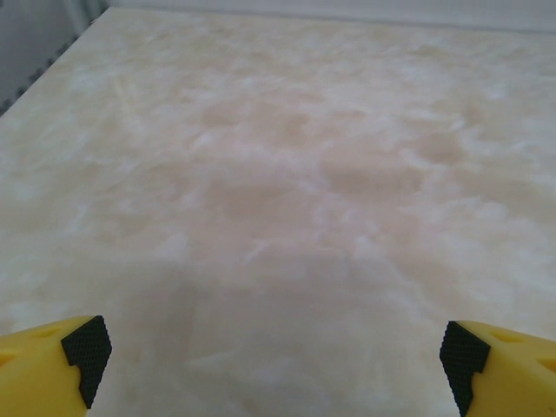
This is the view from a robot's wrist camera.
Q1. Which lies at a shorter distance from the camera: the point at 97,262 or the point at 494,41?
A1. the point at 97,262

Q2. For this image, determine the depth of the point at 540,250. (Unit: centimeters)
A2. 20.2 centimetres

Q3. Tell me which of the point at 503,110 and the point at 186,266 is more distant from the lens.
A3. the point at 503,110

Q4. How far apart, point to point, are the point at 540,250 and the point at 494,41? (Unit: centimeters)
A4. 26.4 centimetres

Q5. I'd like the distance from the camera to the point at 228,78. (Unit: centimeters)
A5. 31.4 centimetres

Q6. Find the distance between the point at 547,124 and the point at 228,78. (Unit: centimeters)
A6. 27.0 centimetres

